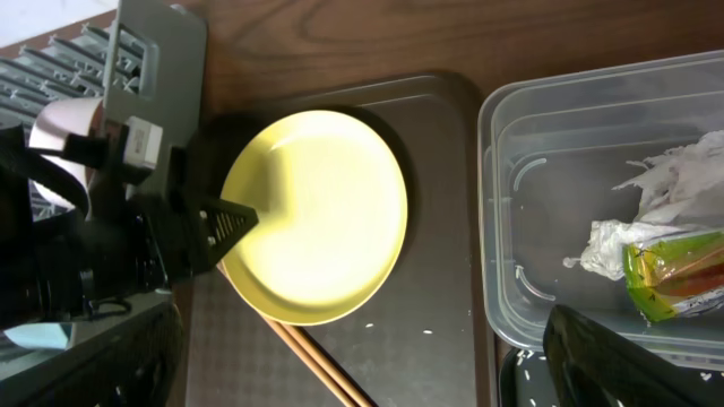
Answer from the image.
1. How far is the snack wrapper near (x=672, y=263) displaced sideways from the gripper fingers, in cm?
right 18.1
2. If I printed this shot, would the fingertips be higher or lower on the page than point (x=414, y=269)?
lower
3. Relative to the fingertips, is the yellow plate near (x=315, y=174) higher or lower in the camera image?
higher
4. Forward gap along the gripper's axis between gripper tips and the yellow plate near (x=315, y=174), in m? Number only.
0.246
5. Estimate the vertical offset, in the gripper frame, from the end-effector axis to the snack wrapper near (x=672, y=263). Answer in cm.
down 4.9
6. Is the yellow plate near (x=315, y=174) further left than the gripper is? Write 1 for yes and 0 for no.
1
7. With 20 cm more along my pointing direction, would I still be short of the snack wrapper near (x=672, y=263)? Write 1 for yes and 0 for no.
0
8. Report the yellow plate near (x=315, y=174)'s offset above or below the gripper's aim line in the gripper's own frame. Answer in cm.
down 4.6
